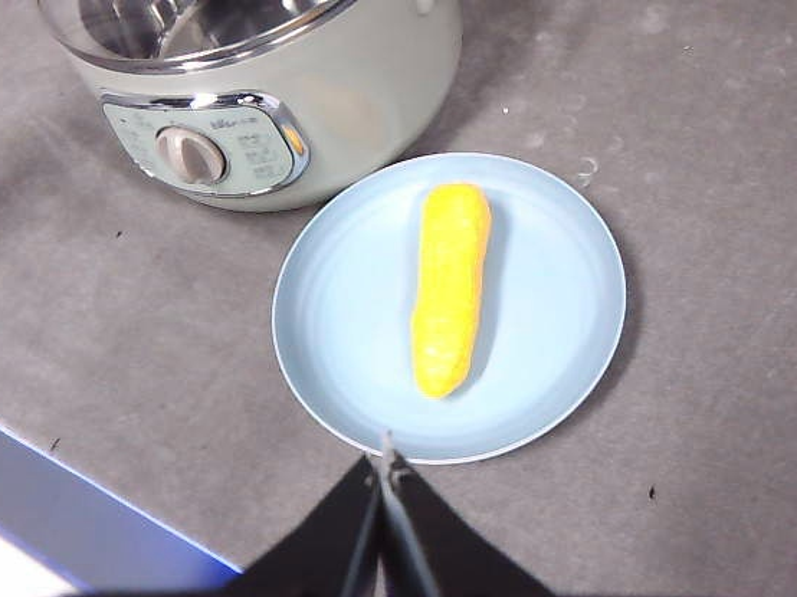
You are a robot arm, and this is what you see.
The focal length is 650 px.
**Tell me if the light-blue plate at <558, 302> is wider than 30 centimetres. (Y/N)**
N

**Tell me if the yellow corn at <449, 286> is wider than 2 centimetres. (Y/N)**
Y

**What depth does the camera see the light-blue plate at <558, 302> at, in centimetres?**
37.2 centimetres

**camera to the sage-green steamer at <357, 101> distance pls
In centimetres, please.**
37.0 centimetres

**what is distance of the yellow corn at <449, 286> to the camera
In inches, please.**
14.0 inches

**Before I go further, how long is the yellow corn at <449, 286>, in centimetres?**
12.8 centimetres

